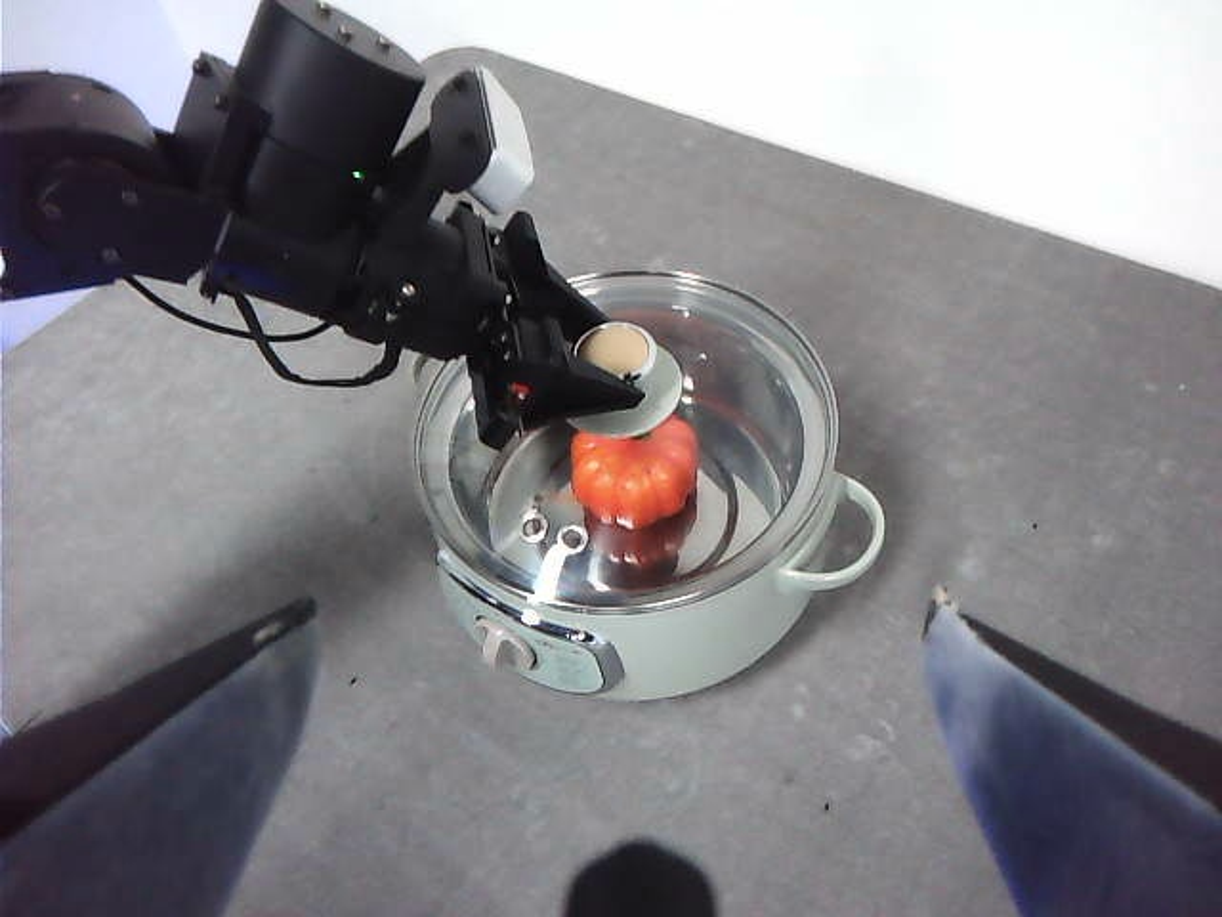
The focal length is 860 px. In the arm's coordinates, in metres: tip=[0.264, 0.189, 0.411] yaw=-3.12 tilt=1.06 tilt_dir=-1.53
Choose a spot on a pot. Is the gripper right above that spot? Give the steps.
Pot: pixel (659, 661)
Spot straight below the gripper: below the picture
Gap right in the picture ~ 0.009 m
Gap up in the picture ~ 0.144 m
Picture right, in the arm's axes = (cos(yaw), sin(yaw)) = (cos(-3.12), sin(-3.12)) = (-1.000, -0.022)
Picture up, in the arm's axes = (-sin(yaw), cos(yaw)) = (0.022, -1.000)
Move = gap right * picture right + gap up * picture up = 0.009 * (-1.000, -0.022) + 0.144 * (0.022, -1.000) = (-0.006, -0.144) m
Goal = tip + move = (0.264, 0.189) + (-0.006, -0.144) = (0.258, 0.045) m
Length of the move = sqrt((-0.006)**2 + (-0.144)**2) = 0.144 m
Lined up (within 0.02 m)? 0.144 >= 0.02, so no
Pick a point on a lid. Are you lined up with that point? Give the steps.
Lid: pixel (766, 411)
Spot straight below the gripper: below the picture
Gap right in the picture ~ 0.078 m
Gap up in the picture ~ 0.295 m
Picture right, in the arm's axes = (cos(yaw), sin(yaw)) = (cos(-3.12), sin(-3.12)) = (-1.000, -0.022)
Picture up, in the arm's axes = (-sin(yaw), cos(yaw)) = (0.022, -1.000)
Move = gap right * picture right + gap up * picture up = 0.078 * (-1.000, -0.022) + 0.295 * (0.022, -1.000) = (-0.072, -0.297) m
Goal = tip + move = (0.264, 0.189) + (-0.072, -0.297) = (0.192, -0.108) m
Length of the move = sqrt((-0.072)**2 + (-0.297)**2) = 0.306 m
Lined up (within 0.02 m)? 0.306 >= 0.02, so no
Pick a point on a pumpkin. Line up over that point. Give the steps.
Pumpkin: pixel (634, 472)
Spot straight below the gripper: below the picture
Gap right in the picture ~ -0.003 m
Gap up in the picture ~ 0.247 m
Picture right, in the arm's axes = (cos(yaw), sin(yaw)) = (cos(-3.12), sin(-3.12)) = (-1.000, -0.022)
Picture up, in the arm's axes = (-sin(yaw), cos(yaw)) = (0.022, -1.000)
Move = gap right * picture right + gap up * picture up = -0.003 * (-1.000, -0.022) + 0.247 * (0.022, -1.000) = (0.008, -0.247) m
Goal = tip + move = (0.264, 0.189) + (0.008, -0.247) = (0.272, -0.058) m
Length of the move = sqrt(0.008**2 + (-0.247)**2) = 0.247 m
Lined up before moving (within 0.02 m)? 0.247 >= 0.02, so no
